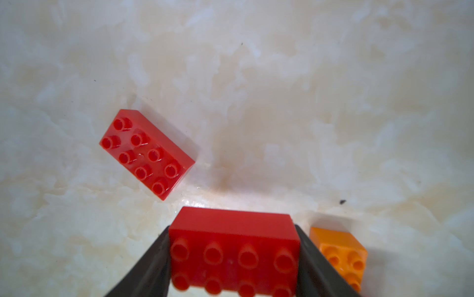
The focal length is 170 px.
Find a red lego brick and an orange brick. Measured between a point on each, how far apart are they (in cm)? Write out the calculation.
Red lego brick: at (139, 145), depth ~ 11.1 cm
Orange brick: at (339, 246), depth ~ 11.3 cm
Difference in the image plane ~ 15.0 cm
Depth difference = 11.3 - 11.1 = 0.2 cm
Straight-line distance = sqrt(difference in the image plane**2 + depth difference**2) = sqrt(15.0**2 + 0.2**2) = 15.0 cm
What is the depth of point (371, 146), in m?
0.12
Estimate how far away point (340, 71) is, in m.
0.12
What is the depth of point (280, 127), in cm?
12.5
